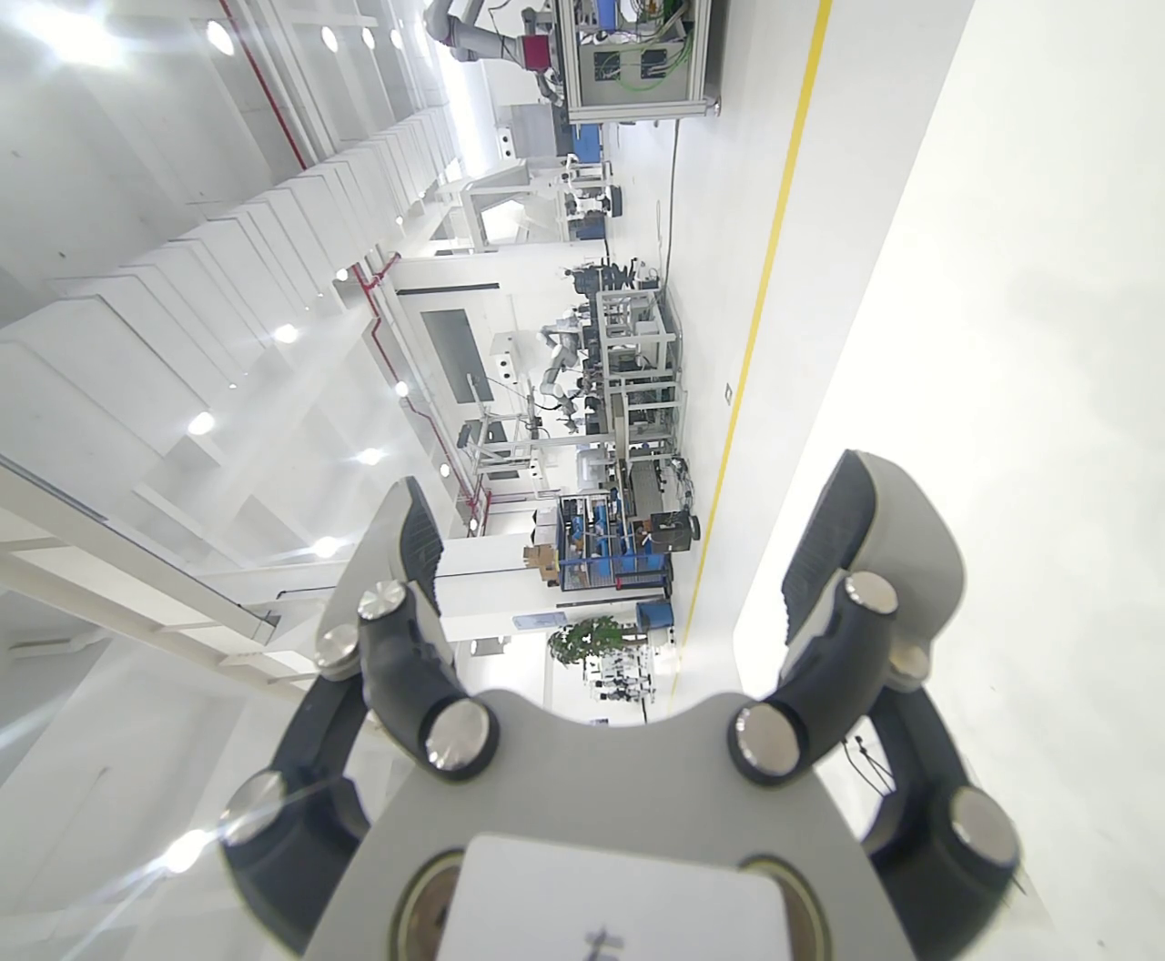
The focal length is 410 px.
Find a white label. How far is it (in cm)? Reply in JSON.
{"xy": [528, 899], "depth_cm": 4.5}
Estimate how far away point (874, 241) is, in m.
1.271
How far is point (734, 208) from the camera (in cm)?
238.6
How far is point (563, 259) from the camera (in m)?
6.628
